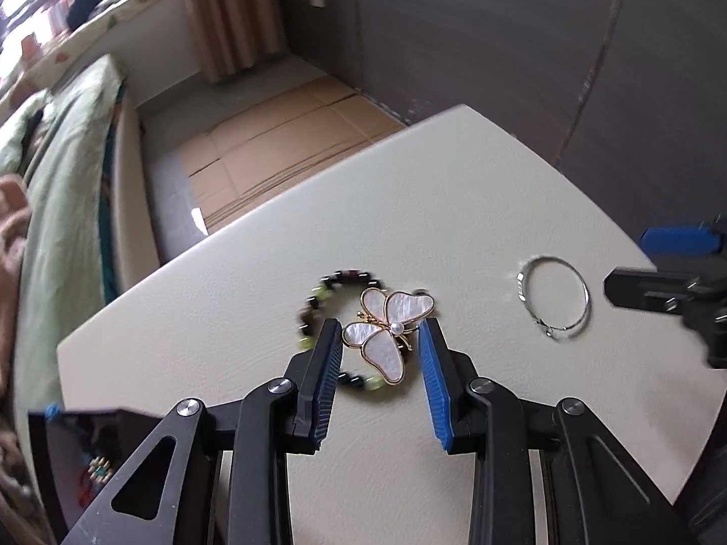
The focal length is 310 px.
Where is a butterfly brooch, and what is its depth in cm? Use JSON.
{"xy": [388, 318], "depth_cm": 13.0}
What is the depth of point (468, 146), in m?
0.236
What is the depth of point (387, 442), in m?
0.132
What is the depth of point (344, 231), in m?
0.198
